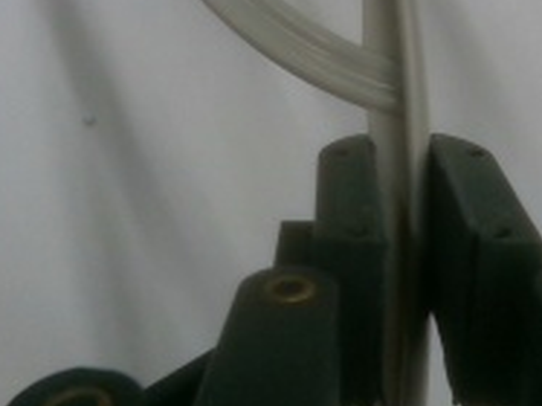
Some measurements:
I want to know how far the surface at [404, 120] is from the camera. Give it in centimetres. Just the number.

9.0

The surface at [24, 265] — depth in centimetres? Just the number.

16.6

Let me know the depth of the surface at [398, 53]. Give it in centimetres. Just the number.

8.9

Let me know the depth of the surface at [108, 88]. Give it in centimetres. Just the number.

17.5

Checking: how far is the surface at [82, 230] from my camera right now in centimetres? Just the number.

16.9

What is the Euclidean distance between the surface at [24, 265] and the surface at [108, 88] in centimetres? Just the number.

5.0

